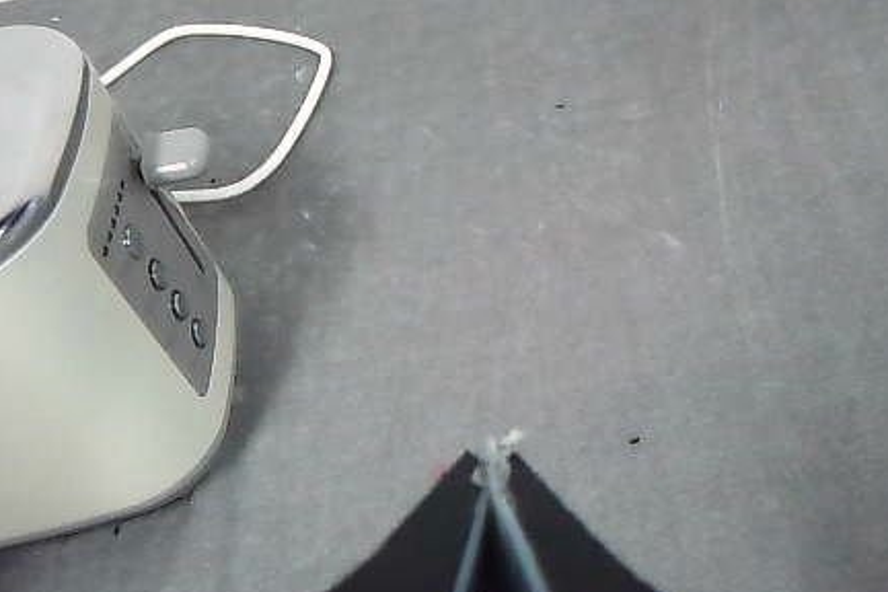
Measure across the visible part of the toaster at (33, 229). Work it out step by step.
True size ≈ 22.5 cm
Edges: (33, 25), (33, 539)
Size in the image = 539 - 25 = 514 px
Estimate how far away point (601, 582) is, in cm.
9.2
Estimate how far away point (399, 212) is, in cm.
54.0
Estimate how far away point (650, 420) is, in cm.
42.8
